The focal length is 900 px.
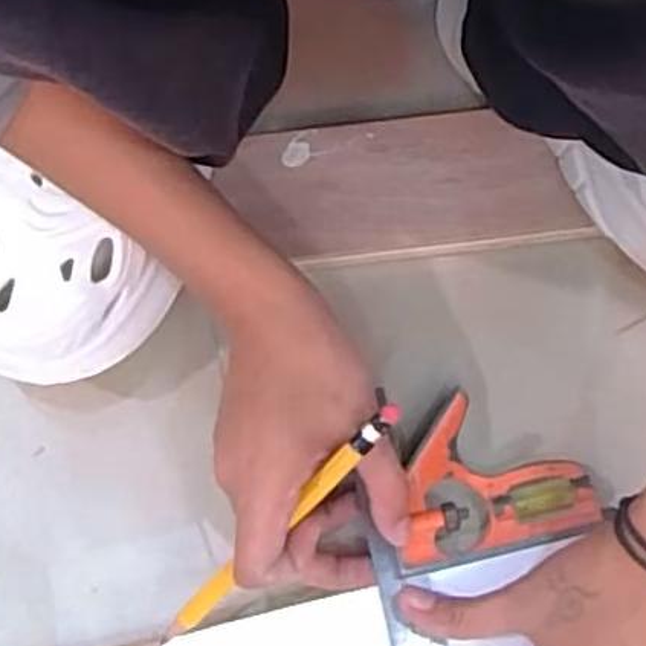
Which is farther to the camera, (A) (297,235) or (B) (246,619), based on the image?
(A) (297,235)

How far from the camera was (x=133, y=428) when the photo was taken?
472 millimetres

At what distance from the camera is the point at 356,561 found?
1.371 ft

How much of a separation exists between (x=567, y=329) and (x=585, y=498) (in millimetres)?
97

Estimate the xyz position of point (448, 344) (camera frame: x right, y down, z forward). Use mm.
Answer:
(67, 11, 480)

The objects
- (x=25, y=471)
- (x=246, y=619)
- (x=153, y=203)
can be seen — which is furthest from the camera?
(x=25, y=471)

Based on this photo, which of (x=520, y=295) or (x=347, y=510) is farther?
(x=520, y=295)

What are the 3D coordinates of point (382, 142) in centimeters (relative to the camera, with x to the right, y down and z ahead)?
(3.4, -10.3, 51.1)

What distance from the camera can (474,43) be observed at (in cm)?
46.5

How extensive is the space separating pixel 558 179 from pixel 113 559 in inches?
11.91

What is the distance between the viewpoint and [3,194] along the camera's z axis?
1.481ft

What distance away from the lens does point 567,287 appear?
48.8 centimetres

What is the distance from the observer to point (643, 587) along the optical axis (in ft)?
1.116

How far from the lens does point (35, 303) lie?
1.385 feet

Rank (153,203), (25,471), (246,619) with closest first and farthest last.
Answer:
(153,203)
(246,619)
(25,471)

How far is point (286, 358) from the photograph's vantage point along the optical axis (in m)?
0.392

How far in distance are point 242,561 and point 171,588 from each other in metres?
0.077

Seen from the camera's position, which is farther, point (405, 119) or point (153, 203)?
point (405, 119)

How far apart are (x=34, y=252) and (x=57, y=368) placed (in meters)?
0.056

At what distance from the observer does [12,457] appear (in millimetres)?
471

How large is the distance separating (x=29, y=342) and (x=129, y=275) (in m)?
0.055

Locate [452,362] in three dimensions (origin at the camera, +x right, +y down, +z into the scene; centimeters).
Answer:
(6.9, 2.1, 47.6)

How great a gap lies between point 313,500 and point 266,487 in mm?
24
